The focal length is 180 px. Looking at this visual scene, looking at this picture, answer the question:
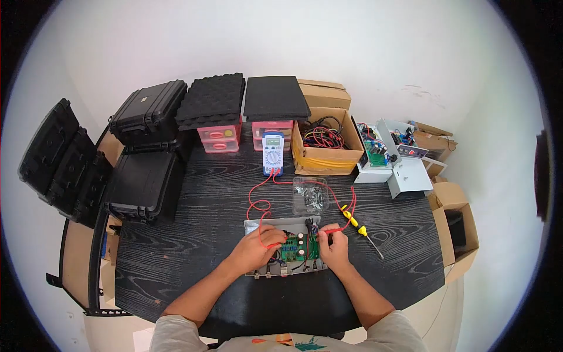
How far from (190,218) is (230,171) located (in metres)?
0.21

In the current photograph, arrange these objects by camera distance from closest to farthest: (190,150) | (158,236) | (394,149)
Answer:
(158,236), (394,149), (190,150)

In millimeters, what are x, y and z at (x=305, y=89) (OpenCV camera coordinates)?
(175, -481, 913)

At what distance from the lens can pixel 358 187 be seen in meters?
0.57

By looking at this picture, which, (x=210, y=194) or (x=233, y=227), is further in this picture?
(x=210, y=194)

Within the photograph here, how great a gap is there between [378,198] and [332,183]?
0.599 feet

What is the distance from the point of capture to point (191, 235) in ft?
1.55

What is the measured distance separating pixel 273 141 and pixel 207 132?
236 millimetres

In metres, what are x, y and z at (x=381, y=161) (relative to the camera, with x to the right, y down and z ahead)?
(0.373, -0.049, 0.544)

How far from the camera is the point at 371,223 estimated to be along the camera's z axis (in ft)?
1.67

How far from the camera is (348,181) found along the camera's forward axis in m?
0.58

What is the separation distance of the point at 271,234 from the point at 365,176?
375mm

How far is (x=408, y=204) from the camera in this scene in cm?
54.3

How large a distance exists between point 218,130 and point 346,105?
70.3 cm

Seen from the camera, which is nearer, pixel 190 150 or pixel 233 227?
pixel 233 227

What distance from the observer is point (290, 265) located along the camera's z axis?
1.346 feet

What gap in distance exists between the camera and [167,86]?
18.87 inches

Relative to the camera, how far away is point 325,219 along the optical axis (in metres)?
0.52

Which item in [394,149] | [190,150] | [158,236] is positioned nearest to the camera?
[158,236]

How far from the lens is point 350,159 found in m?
0.52

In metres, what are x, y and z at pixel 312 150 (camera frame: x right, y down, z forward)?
(0.108, -0.070, 0.495)

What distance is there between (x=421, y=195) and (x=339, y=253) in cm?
49.6

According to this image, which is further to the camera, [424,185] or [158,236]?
[424,185]
